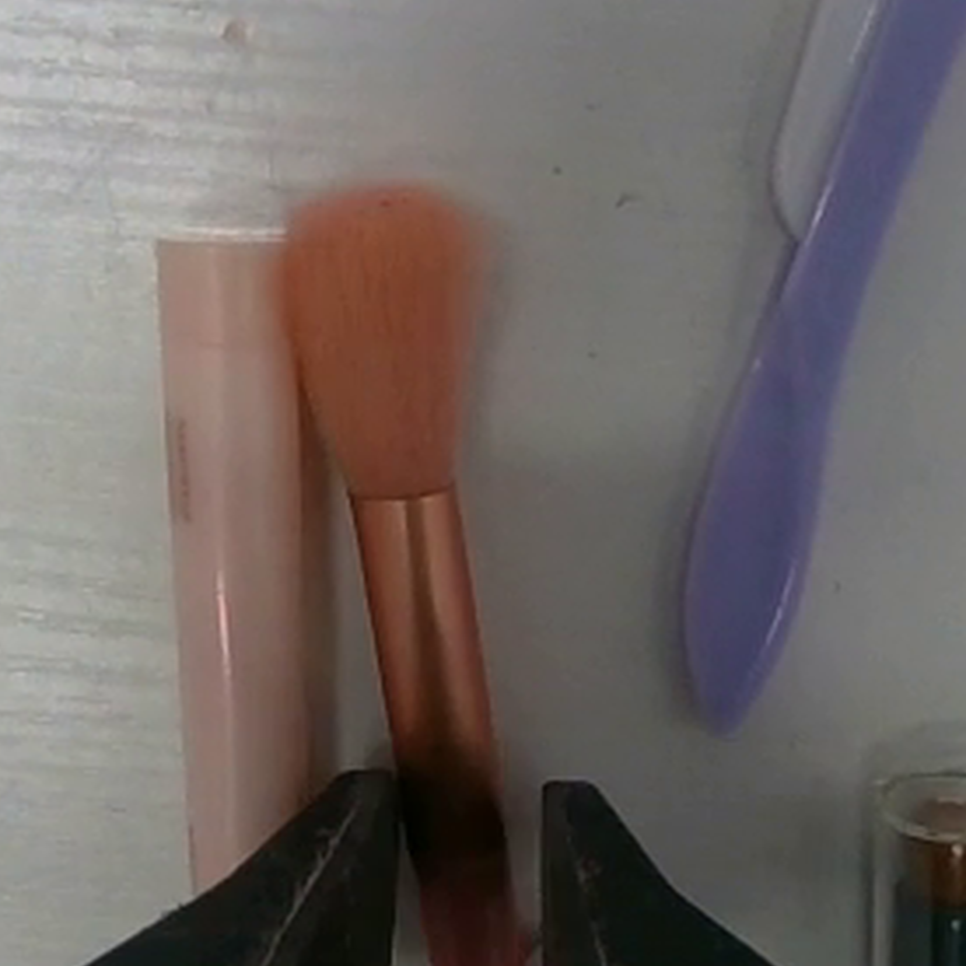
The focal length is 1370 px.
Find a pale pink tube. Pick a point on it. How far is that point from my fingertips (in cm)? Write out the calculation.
Where the fingertips would meet: at (467, 804), depth ≈ 14.9 cm
Pale pink tube: at (246, 484), depth ≈ 13.3 cm
Forward = object depth - fingertip depth = 13.3 - 14.9 = -1.6 cm
Right of the fingertips ≈ -2.1 cm
Down from the fingertips ≈ -3.3 cm
Straight-line distance = √(forward² + right² + down²) = √((-1.6)² + (-2.1)² + (-3.3)²) = 4.2 cm
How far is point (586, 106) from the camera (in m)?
0.127
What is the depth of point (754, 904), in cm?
15.8
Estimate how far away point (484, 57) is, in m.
0.125
